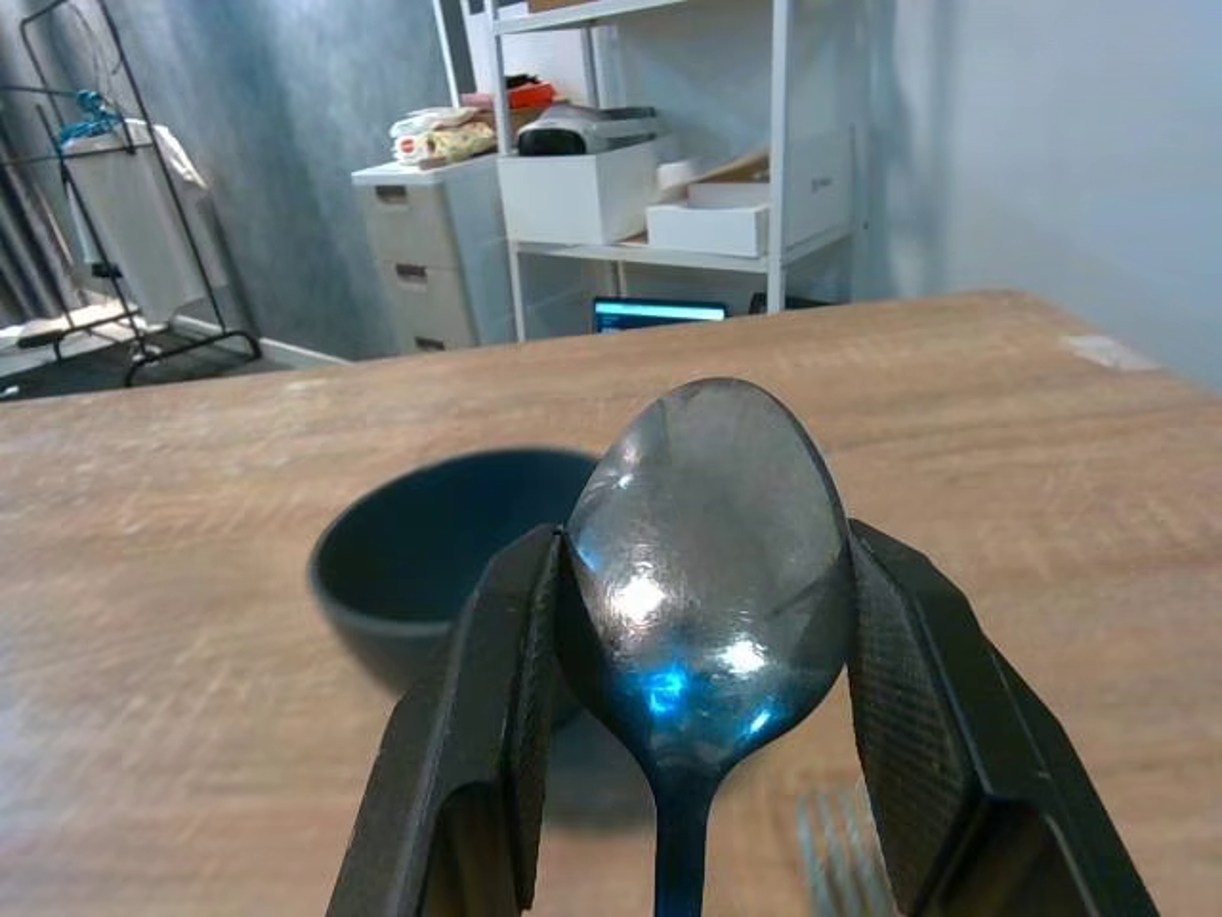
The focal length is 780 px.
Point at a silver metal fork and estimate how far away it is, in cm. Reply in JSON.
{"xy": [837, 835], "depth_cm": 18.5}
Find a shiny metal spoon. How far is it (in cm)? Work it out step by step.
Location: (707, 564)
Edges: (578, 692), (853, 589)
Span in the image = √((853 − 578)² + (692 − 589)²) = 294 px
Physical span ≈ 3.7 cm
Depth = focal length × physical span ÷ span in the image = 780 × 3.7 ÷ 294 = 9.8 cm
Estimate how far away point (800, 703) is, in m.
0.089
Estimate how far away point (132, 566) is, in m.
0.356
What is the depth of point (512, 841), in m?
0.070
